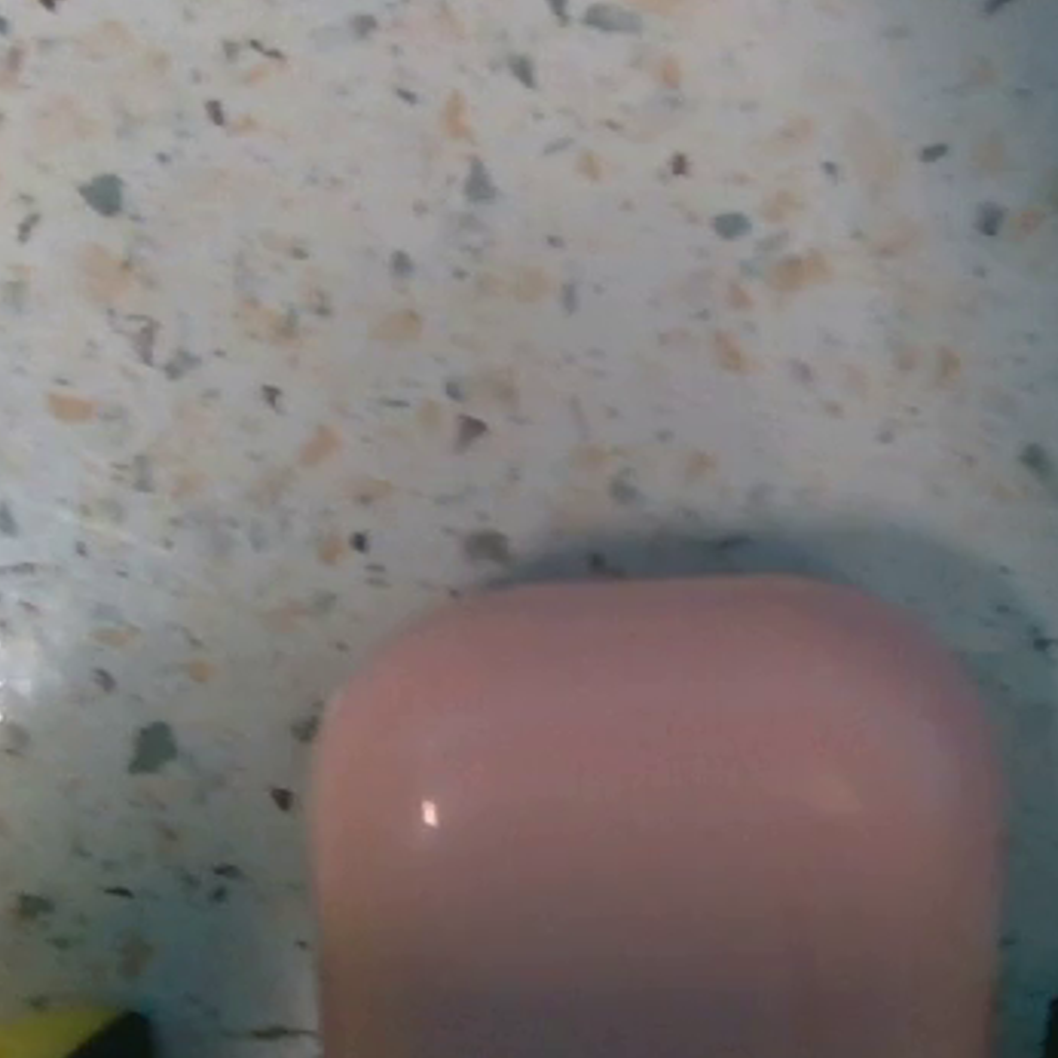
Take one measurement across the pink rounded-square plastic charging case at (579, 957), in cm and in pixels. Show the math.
True size ≈ 4.2 cm
Edges: (322, 957), (995, 957)
Apparent size = 995 - 322 = 673 px
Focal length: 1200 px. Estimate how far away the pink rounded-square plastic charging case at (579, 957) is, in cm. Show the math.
Distance = focal length · true size / apparent size = 1200 · 4.2 / 673 = 7.5 cm
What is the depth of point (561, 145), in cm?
8.0
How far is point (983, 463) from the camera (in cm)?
8.6
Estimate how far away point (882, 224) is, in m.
0.08
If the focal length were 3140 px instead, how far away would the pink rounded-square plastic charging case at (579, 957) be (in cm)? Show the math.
Distance = focal length · true size / apparent size = 3140 · 4.2 / 673 = 19.6 cm
